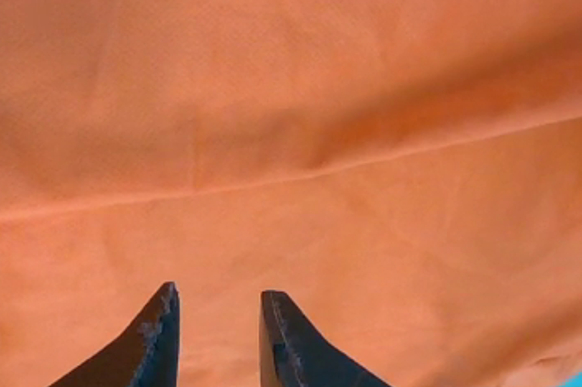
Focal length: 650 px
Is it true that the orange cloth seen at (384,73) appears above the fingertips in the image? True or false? true
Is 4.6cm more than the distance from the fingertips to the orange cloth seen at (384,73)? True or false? false
